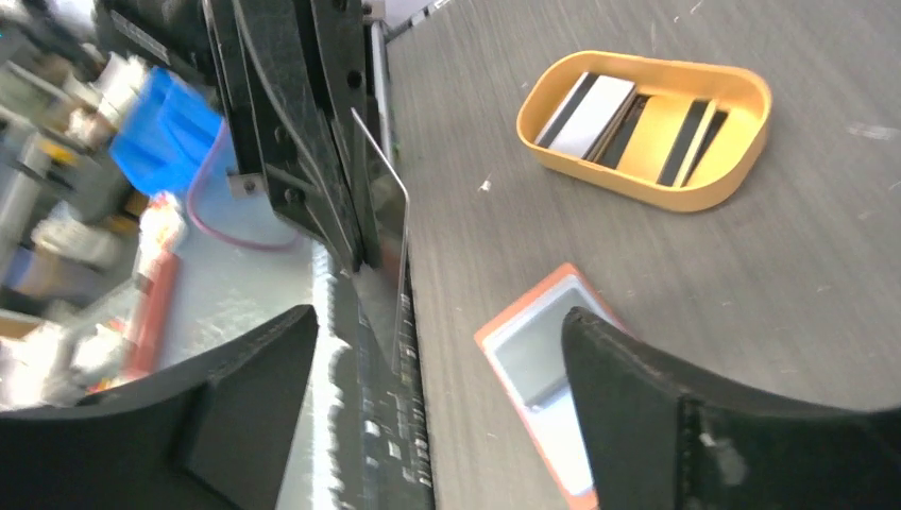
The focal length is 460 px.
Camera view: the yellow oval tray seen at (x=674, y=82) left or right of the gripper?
Hmm, right.

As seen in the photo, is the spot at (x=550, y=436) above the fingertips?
No.

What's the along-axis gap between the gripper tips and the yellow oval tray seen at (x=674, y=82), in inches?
Roughly 10.4 inches ahead of the tips.

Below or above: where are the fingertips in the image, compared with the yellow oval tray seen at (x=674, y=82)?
The fingertips appear below the yellow oval tray seen at (x=674, y=82) in the image.

